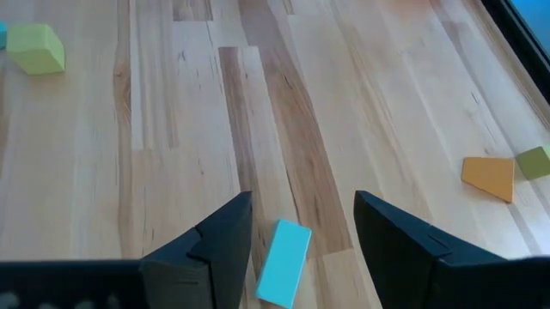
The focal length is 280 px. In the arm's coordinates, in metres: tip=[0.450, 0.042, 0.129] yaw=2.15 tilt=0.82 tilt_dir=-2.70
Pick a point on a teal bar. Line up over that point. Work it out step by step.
Teal bar: pixel (284, 251)
Going straight down, the gripper lands at: (272, 246)
Error right in the image ~ 0.008 m
Error up in the image ~ -0.004 m
Image right, in the arm's axes = (cos(yaw), sin(yaw)) = (cos(2.15), sin(2.15)) = (-0.547, 0.837)
Image up, in the arm's axes = (-sin(yaw), cos(yaw)) = (-0.837, -0.547)
Move = error right * image right + error up * image up = 0.008 * (-0.547, 0.837) + (-0.004) * (-0.837, -0.547) = (-0.001, 0.009) m
Goal = tip + move = (0.450, 0.042) + (-0.001, 0.009) = (0.449, 0.051) m
Length of the move = sqrt((-0.001)**2 + 0.009**2) = 0.009 m
Lined up before moving (within 0.02 m)? 0.009 < 0.02, so yes
